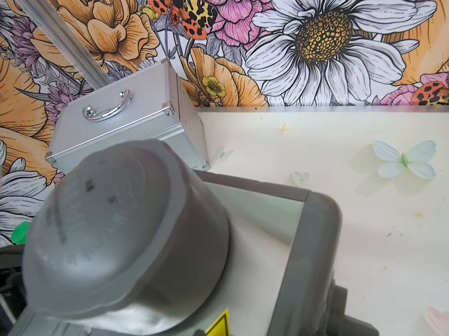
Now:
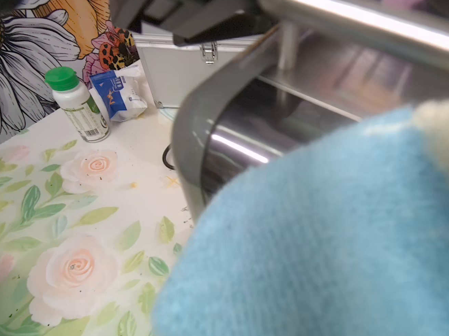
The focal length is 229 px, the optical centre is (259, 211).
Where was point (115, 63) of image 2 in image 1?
hidden
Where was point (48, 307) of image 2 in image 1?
out of view
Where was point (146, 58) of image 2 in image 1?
hidden
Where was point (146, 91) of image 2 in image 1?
hidden
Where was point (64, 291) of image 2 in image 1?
out of view
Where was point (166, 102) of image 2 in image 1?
hidden
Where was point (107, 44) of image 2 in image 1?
hidden
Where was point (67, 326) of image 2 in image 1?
out of view
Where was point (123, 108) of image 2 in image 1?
hidden
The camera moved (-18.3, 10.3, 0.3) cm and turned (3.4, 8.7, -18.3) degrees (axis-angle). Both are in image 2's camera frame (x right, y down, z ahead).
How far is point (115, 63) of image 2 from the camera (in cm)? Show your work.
Same point in image 1: hidden, so can't triangulate
Depth ≈ 56.9 cm
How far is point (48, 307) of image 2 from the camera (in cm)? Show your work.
Same point in image 1: out of view, so can't triangulate
Depth ≈ 28.3 cm
